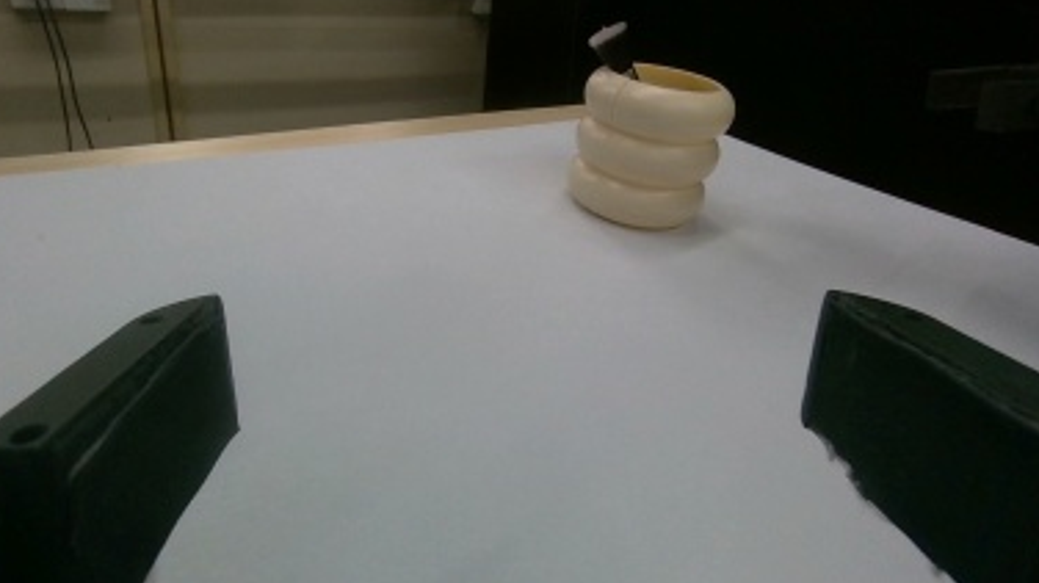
Prompt: Is the width of the cream ribbed holder @ [650, 128] under 6 centimeters? Return JSON.
Response: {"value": false}

Prompt: Hey, how would you shift the makeup brush @ [606, 42] so it ends up where the cream ribbed holder @ [650, 128] is? Use the camera's left/right, up/down and forward/back. (in centimetres) Use signs: + is left and up and forward. Return JSON.
Response: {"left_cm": -2.7, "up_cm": -5.9, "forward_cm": -0.7}

